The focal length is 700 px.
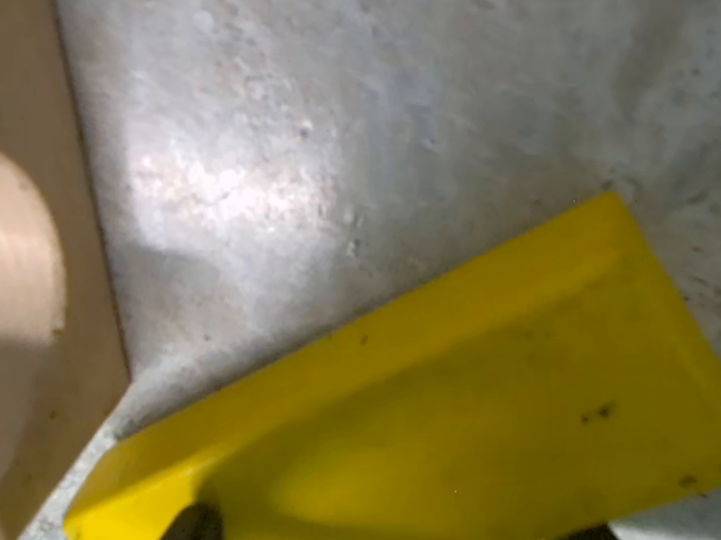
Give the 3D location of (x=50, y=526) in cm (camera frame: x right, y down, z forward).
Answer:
(-5.6, 4.1, 13.6)

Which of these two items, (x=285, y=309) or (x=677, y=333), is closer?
(x=677, y=333)

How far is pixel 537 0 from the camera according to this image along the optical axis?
0.072 meters

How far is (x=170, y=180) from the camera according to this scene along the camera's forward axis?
0.092 m

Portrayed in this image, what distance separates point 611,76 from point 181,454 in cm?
7.1

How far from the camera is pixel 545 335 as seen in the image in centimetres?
7.6

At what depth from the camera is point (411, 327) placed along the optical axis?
8.5cm

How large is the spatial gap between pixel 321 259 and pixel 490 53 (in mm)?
34

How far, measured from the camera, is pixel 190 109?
8.6cm

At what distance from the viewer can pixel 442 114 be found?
3.17 inches

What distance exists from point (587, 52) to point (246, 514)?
0.228 feet

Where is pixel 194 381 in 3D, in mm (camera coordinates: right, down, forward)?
(-25, 15, 110)

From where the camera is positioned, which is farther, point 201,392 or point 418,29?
point 201,392

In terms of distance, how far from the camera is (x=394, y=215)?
0.089m

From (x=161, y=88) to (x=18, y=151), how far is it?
1.8 cm

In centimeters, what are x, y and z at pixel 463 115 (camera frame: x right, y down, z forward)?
(1.2, -1.7, 8.0)

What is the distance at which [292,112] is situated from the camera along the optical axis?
0.275 feet

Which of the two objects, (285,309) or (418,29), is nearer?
(418,29)

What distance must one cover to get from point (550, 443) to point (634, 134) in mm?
34

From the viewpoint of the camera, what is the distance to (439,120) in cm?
8.1
